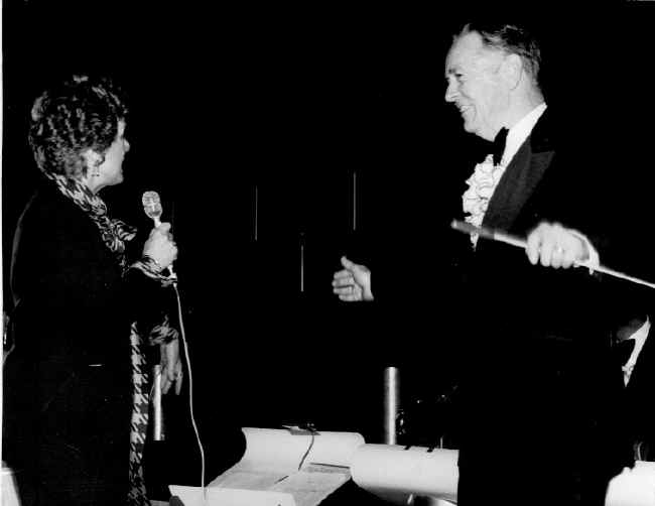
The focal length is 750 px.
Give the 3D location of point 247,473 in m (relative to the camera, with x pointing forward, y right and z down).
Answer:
(2.35, -0.25, 0.69)

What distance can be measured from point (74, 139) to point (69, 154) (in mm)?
36

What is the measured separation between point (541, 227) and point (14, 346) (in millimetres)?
1152

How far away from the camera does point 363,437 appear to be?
2.42 m

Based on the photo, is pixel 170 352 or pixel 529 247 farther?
pixel 170 352

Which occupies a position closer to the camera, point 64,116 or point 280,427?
point 64,116

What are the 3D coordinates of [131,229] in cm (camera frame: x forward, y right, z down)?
(177, -46, -6)

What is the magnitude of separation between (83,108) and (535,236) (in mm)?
1045

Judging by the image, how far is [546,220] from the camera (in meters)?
1.46

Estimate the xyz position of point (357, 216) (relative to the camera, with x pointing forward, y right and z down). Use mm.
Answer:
(2285, 90, -112)

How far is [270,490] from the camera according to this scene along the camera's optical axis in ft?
7.00

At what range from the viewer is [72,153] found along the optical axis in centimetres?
172

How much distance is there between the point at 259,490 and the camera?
82.9 inches

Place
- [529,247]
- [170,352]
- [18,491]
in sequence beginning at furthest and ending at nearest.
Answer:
[170,352]
[18,491]
[529,247]

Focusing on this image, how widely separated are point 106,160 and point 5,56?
0.52 m

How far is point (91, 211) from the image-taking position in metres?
1.65

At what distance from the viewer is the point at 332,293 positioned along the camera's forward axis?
8.04 feet

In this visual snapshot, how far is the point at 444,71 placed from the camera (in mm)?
2043

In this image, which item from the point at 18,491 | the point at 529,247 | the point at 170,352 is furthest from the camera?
the point at 170,352

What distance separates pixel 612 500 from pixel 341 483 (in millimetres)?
797

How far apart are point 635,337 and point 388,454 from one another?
821 millimetres

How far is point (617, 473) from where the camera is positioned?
150cm

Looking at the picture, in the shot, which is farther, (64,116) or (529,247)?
(64,116)
